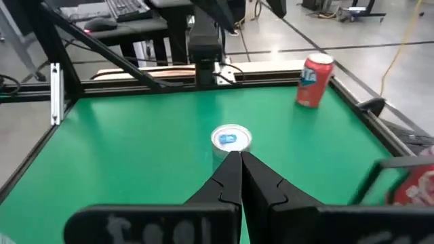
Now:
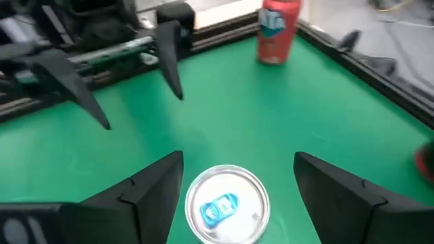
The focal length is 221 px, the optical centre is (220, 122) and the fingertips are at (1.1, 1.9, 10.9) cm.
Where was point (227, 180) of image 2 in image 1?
[234, 131]
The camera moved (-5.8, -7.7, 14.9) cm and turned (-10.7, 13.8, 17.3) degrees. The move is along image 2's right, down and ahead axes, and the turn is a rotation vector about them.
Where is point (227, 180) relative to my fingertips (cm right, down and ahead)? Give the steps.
Match in image 1: (234, 131)
Lens distortion: small
Without the rotation = (234, 131) rotated by (10.7, -13.8, -17.3) degrees = (177, 93)
Disparity in y = 93 - 180 = -87 px
Pixels from centre = 93 - 122 = -29 px
Depth = (focal length * move down - pixels from centre * move ahead) / disparity = (221 * (-7.7) - (-29) * 14.9) / (-87) = (-1701.7 - (-432.1)) / (-87) = -1269.6 / (-87) = 14.6 cm
Right of the camera = (x - centre x) * depth / focal length = (227 - 220) * 14.6 / 221 = 0.5 cm
Down from the camera = (y - centre y) * depth / focal length = (180 - 122) * 14.6 / 221 = 3.8 cm
Offset = (right, down, depth) - fingertips = (0.5, 3.8, 14.6) - (1.1, 1.9, 10.9) = (-0.6, 1.9, 3.7) cm
Would closing now pinch that exact spot? no
